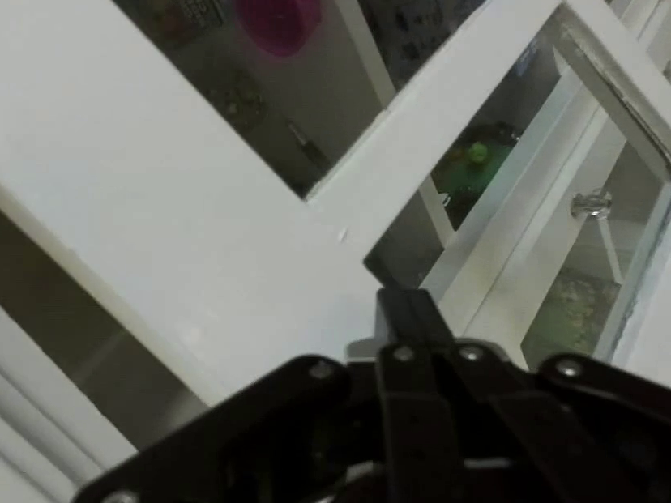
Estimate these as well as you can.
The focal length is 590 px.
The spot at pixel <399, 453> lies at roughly 9 cm from the camera.
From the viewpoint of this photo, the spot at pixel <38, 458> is 22 cm away.
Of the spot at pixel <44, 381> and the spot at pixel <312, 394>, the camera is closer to the spot at pixel <312, 394>.
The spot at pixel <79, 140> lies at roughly 15 cm from the camera.
